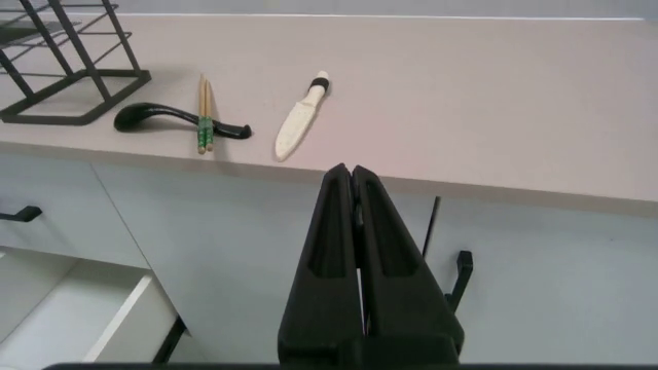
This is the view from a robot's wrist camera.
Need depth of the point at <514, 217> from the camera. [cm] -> approximately 31.3 centimetres
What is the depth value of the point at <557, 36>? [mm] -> approximately 619 millimetres
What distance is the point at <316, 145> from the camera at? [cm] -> approximately 33.8 centimetres
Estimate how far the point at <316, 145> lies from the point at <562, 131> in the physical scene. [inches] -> approximately 10.3 inches
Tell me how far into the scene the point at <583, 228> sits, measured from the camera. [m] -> approximately 0.306 metres
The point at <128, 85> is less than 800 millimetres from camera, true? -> yes
